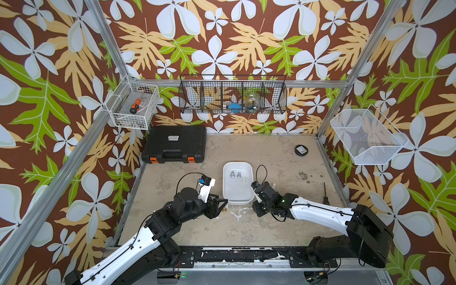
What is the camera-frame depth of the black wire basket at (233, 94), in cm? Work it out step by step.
Actual size ≈ 20.9 cm
Opposite edges: (233, 75), (233, 113)
Size in pixels = 113 - 75 = 38 px
Focal length ≈ 170 px
Distance = focal length * actual size / size in pixels = 170 * 20.9 / 38 = 93.5 cm
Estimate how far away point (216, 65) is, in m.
0.891
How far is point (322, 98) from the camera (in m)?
1.051
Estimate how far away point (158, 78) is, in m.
0.946
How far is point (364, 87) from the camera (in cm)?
86.5
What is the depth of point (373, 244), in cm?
42.4
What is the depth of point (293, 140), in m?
1.216
